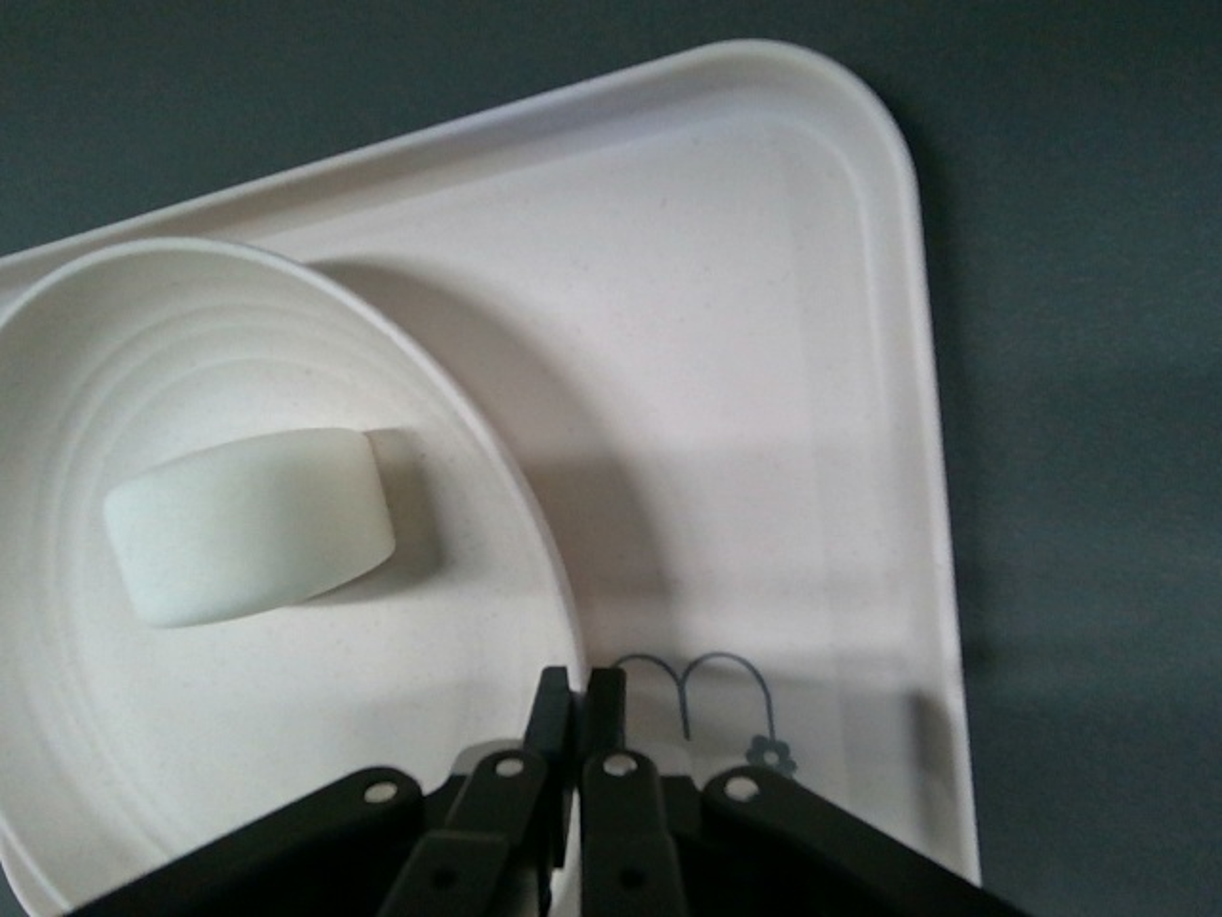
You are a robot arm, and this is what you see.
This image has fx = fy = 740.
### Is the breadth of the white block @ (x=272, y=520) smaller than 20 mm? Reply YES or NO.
NO

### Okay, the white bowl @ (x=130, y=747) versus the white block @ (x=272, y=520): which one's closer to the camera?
the white block

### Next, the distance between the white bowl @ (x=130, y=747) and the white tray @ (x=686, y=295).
202 mm

